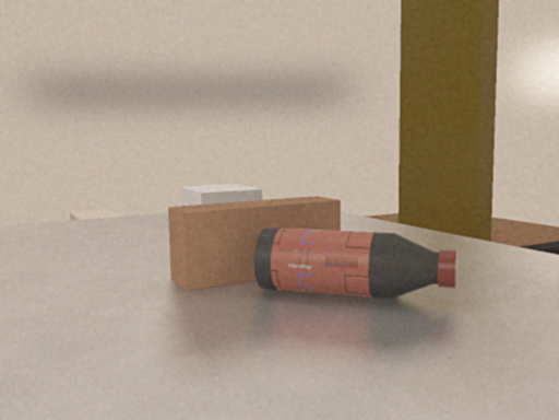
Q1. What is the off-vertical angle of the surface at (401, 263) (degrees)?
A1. 18

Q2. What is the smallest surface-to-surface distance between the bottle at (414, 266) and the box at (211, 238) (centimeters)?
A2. 0.7

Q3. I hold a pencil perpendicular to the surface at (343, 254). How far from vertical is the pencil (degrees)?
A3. 62

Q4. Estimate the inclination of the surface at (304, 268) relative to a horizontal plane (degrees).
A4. 89

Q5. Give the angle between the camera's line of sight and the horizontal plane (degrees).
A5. 7

